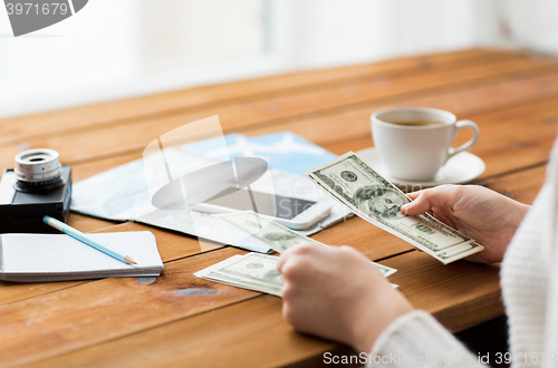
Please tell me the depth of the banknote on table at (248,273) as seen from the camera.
Around 71.7 cm
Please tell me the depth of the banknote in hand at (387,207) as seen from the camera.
Around 76.7 cm
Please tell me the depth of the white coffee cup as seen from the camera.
Around 86.4 cm
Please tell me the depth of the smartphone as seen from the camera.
Around 80.3 cm
